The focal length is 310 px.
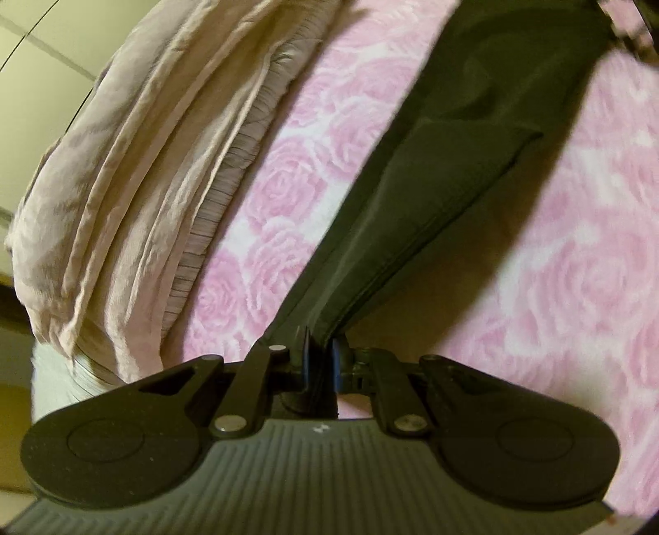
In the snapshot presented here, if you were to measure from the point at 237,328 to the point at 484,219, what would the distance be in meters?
0.287

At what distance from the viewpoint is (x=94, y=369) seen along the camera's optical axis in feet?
1.059

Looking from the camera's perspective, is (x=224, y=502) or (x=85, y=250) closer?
(x=224, y=502)

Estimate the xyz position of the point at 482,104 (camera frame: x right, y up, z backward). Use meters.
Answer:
(0.145, 0.155, -0.229)

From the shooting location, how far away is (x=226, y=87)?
34.9 cm

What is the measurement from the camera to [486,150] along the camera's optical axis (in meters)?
0.210

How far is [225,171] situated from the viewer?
376mm

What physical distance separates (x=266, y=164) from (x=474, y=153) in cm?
27.6

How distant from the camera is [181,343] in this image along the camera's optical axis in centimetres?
40.0

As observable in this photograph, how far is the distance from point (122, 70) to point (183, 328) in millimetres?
361

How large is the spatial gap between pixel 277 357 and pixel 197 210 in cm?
31.1

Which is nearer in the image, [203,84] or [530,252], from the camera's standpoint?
[530,252]

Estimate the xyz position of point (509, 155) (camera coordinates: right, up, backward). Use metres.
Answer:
(0.148, 0.094, -0.204)

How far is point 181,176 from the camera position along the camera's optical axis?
0.338 m

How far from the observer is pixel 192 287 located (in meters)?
0.402

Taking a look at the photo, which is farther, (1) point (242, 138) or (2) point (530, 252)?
(1) point (242, 138)

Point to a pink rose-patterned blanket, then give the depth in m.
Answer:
[577, 287], 0.185 m

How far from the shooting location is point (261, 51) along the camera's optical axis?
1.180 feet
